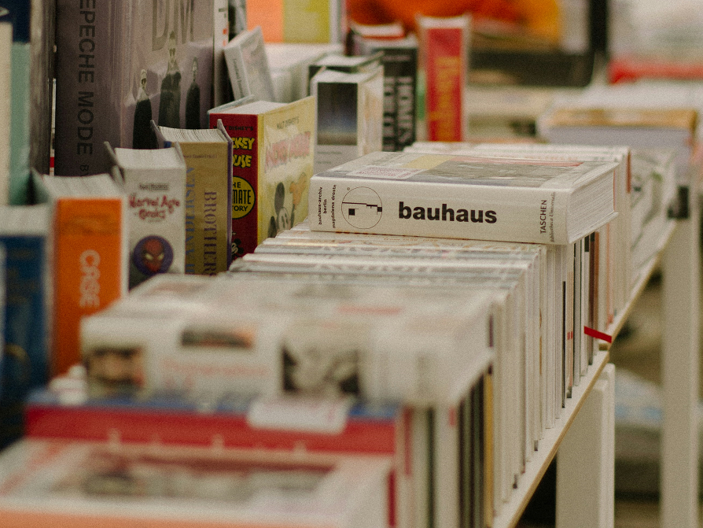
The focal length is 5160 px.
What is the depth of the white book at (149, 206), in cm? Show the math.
Endpoints: (108, 142), (132, 287)
Real size ≈ 10.7 cm
Size in pixels = √((132 − 108)² + (287 − 142)²) = 147 px
Distance = focal length × real size / size in pixels = 5160 × 10.7 / 147 = 375.6 cm
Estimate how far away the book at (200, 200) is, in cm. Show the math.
Endpoints: (191, 129), (223, 271)
Real size ≈ 10.8 cm
Size in pixels = √((223 − 191)² + (271 − 129)²) = 146 px
Distance = focal length × real size / size in pixels = 5160 × 10.8 / 146 = 381.7 cm
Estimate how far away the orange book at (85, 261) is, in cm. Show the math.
Endpoints: (37, 173), (57, 375)
Real size ≈ 14.5 cm
Size in pixels = √((57 − 37)² + (375 − 173)²) = 203 px
Distance = focal length × real size / size in pixels = 5160 × 14.5 / 203 = 368.6 cm
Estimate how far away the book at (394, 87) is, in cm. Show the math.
Endpoints: (385, 24), (385, 150)
Real size ≈ 10.5 cm
Size in pixels = 150 − 24 = 126 px
Distance = focal length × real size / size in pixels = 5160 × 10.5 / 126 = 430.0 cm
